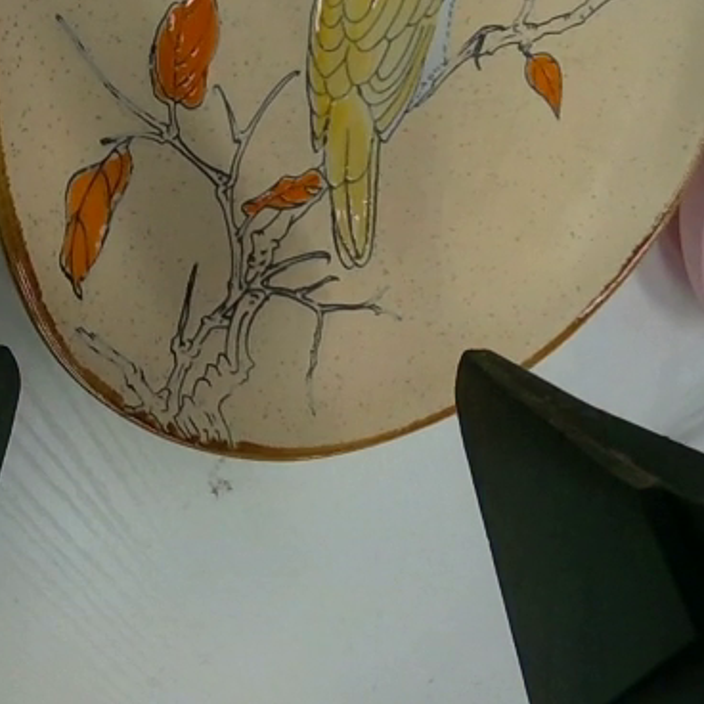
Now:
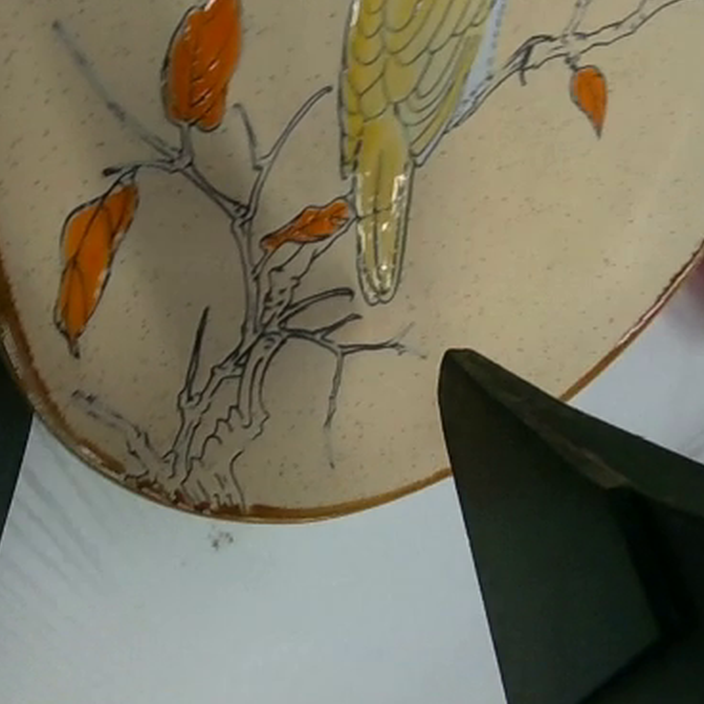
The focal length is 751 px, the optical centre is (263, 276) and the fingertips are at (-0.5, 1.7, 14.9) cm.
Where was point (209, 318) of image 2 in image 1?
[198, 273]
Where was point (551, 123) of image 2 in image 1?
[509, 104]
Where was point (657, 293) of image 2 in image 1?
[620, 264]
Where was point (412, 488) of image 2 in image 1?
[388, 436]
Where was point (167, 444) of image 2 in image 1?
[161, 382]
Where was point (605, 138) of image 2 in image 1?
[563, 119]
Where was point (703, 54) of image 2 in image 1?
[651, 41]
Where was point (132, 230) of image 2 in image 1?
[128, 192]
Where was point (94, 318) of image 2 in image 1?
[95, 266]
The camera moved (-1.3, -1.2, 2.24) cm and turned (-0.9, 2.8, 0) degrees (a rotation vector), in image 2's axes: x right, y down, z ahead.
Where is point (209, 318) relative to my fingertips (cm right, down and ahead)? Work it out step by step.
In image 1: (198, 273)
Lens distortion: small
With the camera's turn undone = (198, 273) rotated by (0.9, -2.8, 0) degrees = (161, 261)
Shift in y = 261 − 318 = -57 px
Pixels from centre = 261 − 276 = -15 px
Depth = (focal length × move down − pixels from centre × move ahead) / shift = (751 × (-1.2) − (-15) × 2.24) / (-57) = (-901.2 − (-33.6)) / (-57) = -867.6 / (-57) = 15.2 cm
Right of the camera = (x − centre x) × depth / focal length = (209 − 263) × 15.2 / 751 = -1.1 cm
Down from the camera = (y − centre y) × depth / focal length = (318 − 276) × 15.2 / 751 = 0.9 cm
From the fingertips = (right, down, depth) − fingertips = (-1.1, 0.9, 15.2) − (-0.5, 1.7, 14.9) = (-0.6, -0.8, 0.3) cm
If I closed now, would that point be between the fingertips? maybe
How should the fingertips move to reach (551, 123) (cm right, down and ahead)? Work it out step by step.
In image 1: (509, 104)
Lens distortion: small
With the camera's turn undone = (509, 104) rotated by (0.9, -2.8, 0) degrees = (470, 94)
Shift in x = 470 − 551 = -81 px
Pixels from centre = 470 − 263 = 207 px
Depth = (focal length × move right − pixels from centre × move ahead) / shift = (751 × (-1.3) − 207 × 2.24) / (-81) = (-976.3 − 463.68) / (-81) = -1439.98 / (-81) = 17.8 cm
Right of the camera = (x − centre x) × depth / focal length = (551 − 263) × 17.8 / 751 = 6.8 cm
Down from the camera = (y − centre y) × depth / focal length = (123 − 276) × 17.8 / 751 = -3.6 cm
From the fingertips = (right, down, depth) − fingertips = (6.8, -3.6, 17.8) − (-0.5, 1.7, 14.9) = (7.3, -5.3, 2.9) cm
If I closed now, would that point be between the fingertips? no
